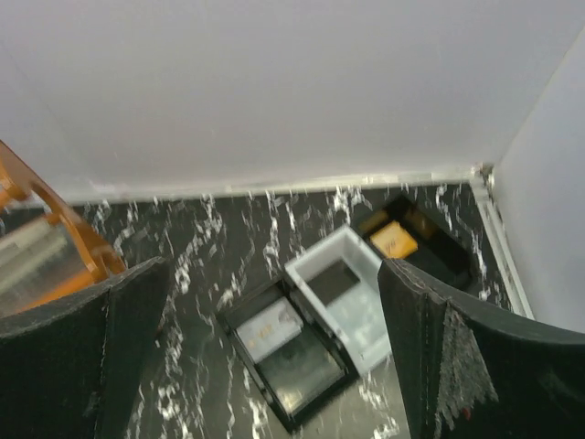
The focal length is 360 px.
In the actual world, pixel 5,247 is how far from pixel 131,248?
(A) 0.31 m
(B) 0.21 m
(B) 0.21 m
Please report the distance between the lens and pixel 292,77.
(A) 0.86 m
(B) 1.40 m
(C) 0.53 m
(C) 0.53 m
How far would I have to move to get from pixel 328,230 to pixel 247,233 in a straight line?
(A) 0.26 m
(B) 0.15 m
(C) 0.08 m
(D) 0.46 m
(B) 0.15 m
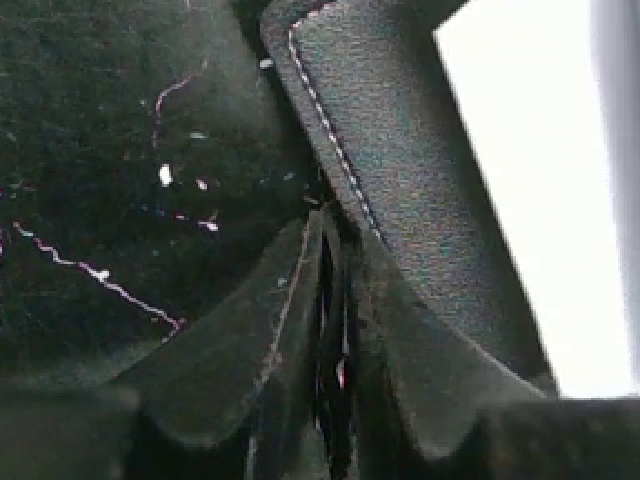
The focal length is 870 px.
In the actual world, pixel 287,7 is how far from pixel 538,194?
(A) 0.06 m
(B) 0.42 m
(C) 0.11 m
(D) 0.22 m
(A) 0.06 m
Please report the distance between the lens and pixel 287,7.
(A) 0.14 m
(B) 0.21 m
(A) 0.14 m
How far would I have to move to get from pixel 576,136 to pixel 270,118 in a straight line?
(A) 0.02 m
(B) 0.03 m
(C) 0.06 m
(C) 0.06 m
